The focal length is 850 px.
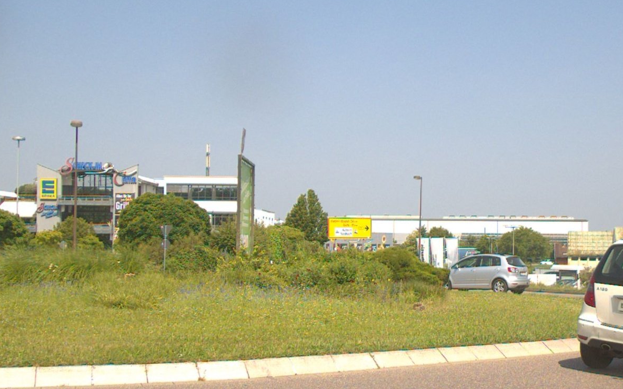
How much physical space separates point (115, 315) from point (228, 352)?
3584 millimetres

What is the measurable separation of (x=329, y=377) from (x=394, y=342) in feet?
5.50

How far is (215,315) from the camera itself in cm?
1261

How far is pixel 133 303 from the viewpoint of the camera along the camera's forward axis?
43.8ft

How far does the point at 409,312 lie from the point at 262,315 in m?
2.80

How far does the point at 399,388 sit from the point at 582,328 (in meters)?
2.41

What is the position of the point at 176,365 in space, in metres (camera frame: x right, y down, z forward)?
(-1.37, 1.66, 8.74)

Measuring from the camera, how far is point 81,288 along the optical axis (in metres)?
14.1

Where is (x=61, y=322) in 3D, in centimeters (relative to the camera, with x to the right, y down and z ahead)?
(-333, 164, 1173)

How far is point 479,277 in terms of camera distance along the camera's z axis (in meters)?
33.8

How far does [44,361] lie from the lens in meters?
8.60

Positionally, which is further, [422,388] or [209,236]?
[209,236]

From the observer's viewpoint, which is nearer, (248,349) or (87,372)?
(87,372)

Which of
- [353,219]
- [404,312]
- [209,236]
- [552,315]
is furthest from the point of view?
[209,236]

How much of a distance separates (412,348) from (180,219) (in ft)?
156

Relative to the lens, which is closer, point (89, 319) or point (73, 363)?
point (73, 363)

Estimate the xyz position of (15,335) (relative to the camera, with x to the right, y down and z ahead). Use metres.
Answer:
(-3.49, 1.60, 10.43)

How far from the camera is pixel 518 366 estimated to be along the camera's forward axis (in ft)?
32.2

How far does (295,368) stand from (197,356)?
3.41 ft

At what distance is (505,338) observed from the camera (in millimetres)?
11216

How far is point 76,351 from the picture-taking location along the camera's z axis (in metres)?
9.06

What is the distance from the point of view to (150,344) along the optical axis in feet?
32.2

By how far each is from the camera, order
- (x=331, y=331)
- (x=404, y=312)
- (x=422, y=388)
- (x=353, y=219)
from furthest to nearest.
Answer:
(x=353, y=219) > (x=404, y=312) > (x=331, y=331) > (x=422, y=388)
